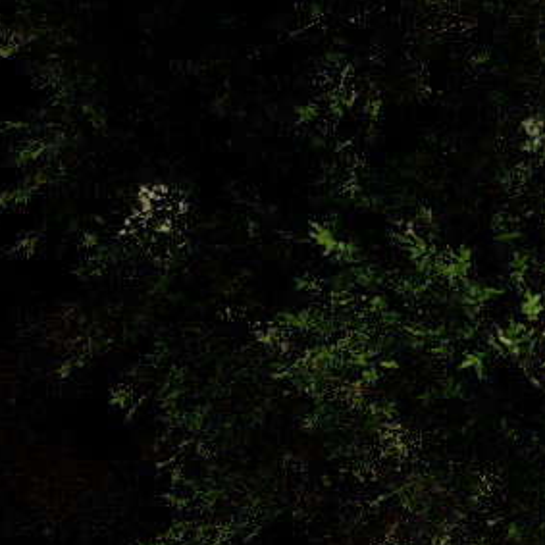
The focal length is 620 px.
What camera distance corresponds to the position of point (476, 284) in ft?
6.21

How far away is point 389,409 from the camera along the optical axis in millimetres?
1952

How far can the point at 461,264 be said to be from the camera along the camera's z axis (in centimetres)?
188

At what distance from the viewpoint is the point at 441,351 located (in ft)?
6.83

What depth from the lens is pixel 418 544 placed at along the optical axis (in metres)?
10.7
